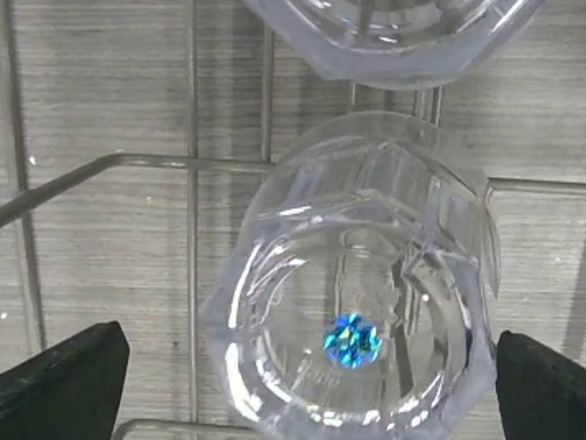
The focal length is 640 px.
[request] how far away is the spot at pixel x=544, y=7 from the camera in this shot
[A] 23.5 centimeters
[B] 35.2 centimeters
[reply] [A]
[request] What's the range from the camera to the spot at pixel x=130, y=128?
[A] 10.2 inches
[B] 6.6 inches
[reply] [A]
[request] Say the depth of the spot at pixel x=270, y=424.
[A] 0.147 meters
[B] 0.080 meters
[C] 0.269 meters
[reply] [A]
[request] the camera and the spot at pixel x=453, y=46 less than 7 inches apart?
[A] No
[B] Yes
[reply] [B]
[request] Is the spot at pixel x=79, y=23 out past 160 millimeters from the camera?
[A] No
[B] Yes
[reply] [B]
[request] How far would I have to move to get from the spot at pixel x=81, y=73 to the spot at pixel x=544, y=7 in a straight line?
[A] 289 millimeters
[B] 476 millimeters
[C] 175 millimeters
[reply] [C]
